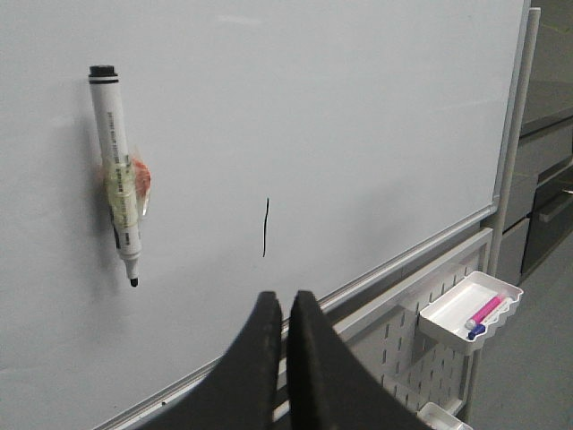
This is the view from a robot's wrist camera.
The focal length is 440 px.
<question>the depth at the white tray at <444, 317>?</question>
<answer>0.693 m</answer>
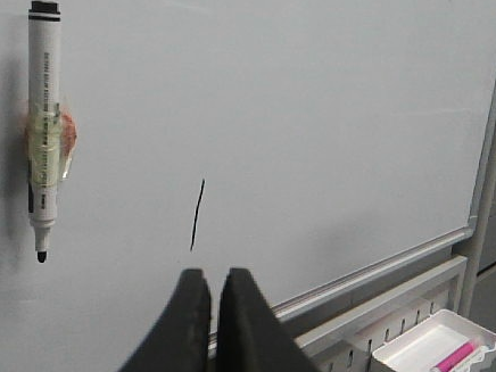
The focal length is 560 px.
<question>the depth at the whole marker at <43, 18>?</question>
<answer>0.276 m</answer>
